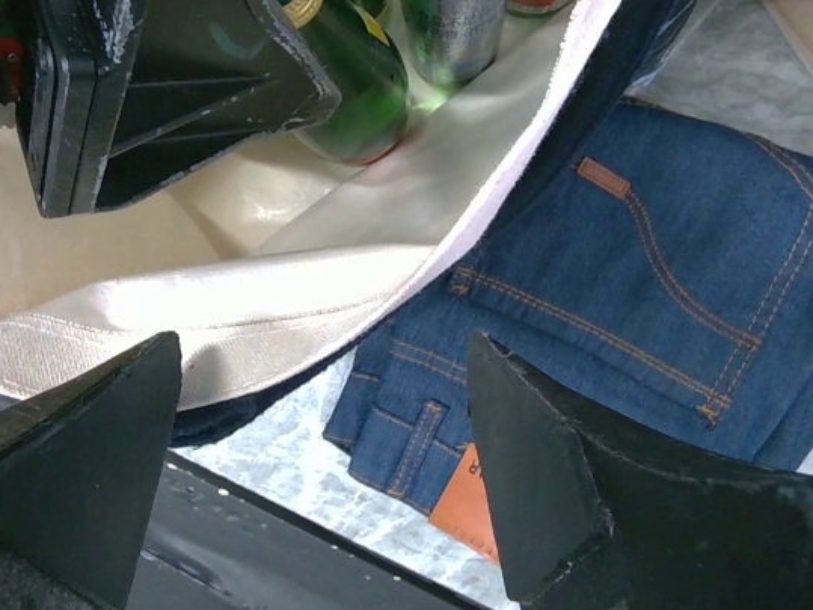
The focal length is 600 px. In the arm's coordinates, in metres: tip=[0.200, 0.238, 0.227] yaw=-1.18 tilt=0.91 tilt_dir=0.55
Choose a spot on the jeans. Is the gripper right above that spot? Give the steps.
Jeans: at (632, 263)
Going straight down, the gripper lands at: (319, 349)
Error right in the picture ≈ 0.122 m
Error up in the picture ≈ 0.026 m
Picture right, in the arm's axes = (cos(yaw), sin(yaw)) = (cos(-1.18), sin(-1.18)) = (0.381, -0.925)
Picture up, in the arm's axes = (-sin(yaw), cos(yaw)) = (0.925, 0.381)
Move = error right × picture right + error up × picture up = 0.122 × (0.381, -0.925) + 0.026 × (0.925, 0.381) = (0.071, -0.103) m
Target = tip + move = (0.200, 0.238) + (0.071, -0.103) = (0.271, 0.135) m
Distance to move = √(0.071² + (-0.103)²) = 0.125 m
Lined up (within 0.02 m)? 0.125 ≥ 0.02, so no
